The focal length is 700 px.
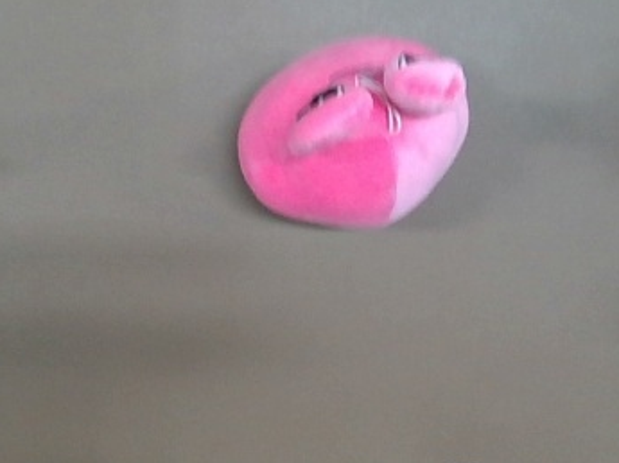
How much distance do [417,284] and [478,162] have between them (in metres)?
0.128

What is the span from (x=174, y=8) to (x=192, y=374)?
13.55 inches

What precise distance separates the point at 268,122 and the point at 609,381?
1.404 ft

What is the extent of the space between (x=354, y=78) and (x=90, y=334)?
363mm

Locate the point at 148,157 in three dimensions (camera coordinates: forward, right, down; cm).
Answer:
(63.8, -15.0, -6.9)

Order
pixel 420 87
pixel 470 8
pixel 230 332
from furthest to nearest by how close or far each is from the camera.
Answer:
pixel 230 332
pixel 470 8
pixel 420 87

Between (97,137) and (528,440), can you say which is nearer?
(97,137)

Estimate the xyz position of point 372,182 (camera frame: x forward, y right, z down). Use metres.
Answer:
(0.518, 0.046, -0.037)

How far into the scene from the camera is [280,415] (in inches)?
26.93

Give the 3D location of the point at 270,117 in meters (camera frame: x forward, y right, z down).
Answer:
(0.536, -0.031, -0.088)

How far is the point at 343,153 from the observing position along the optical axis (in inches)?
19.64

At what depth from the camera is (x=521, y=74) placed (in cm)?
63.7

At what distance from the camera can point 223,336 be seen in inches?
26.33

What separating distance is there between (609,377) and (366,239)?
27.8 centimetres

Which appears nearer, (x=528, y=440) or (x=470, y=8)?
(x=470, y=8)

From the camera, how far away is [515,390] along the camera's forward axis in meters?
0.688

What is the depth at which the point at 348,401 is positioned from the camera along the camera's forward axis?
0.684 meters

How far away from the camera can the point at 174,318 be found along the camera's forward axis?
664 millimetres

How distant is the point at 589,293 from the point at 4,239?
560 millimetres

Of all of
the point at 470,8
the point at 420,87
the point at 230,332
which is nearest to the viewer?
the point at 420,87

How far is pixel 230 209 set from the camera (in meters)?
0.649

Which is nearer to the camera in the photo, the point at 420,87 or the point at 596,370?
the point at 420,87

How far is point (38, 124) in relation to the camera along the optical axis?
2.063 feet
